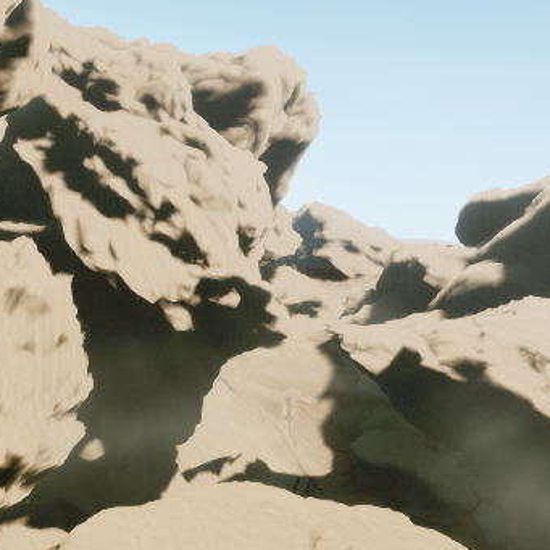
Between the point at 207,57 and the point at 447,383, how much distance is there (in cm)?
5821

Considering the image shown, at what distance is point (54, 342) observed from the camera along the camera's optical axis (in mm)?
37628

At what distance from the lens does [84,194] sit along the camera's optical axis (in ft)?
161

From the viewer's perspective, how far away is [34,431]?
34018 millimetres

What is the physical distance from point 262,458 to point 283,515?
115ft

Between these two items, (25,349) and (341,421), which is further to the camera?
(341,421)

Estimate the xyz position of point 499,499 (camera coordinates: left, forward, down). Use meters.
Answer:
(-20.14, 46.77, 20.01)

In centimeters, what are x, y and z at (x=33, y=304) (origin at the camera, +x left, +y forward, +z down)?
(1652, 3574, 190)

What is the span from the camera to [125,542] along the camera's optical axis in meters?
25.4

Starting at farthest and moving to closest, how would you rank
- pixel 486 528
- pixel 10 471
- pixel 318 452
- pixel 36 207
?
pixel 318 452 → pixel 36 207 → pixel 486 528 → pixel 10 471

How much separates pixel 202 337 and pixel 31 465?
17076 mm

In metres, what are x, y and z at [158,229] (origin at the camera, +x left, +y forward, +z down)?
(11.02, 49.19, -4.40)

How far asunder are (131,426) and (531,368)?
35.6 meters

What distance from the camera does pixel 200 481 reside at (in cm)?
5223

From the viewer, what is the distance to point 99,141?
5143 cm

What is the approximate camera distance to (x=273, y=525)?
25842 millimetres

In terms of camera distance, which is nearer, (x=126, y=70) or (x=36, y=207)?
(x=36, y=207)

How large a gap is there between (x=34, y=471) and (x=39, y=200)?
82.3 ft

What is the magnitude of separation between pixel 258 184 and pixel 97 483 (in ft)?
117

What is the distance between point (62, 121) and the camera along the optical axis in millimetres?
53140

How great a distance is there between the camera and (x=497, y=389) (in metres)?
44.8

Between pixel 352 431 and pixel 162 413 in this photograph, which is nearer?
pixel 162 413

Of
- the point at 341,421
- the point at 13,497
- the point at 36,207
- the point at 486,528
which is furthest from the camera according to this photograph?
the point at 341,421
